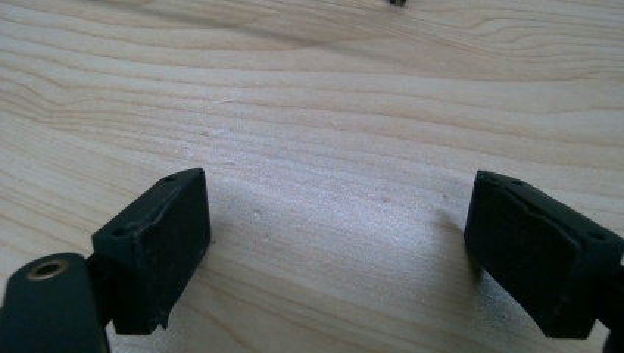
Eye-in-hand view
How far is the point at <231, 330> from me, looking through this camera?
8.9 cm
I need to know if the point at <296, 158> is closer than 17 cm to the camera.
Yes
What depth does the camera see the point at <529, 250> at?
6.9 cm
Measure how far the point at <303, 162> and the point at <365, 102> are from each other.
3.6 cm
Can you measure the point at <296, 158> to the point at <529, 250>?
7.3 cm
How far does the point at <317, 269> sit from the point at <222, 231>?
3.2 cm
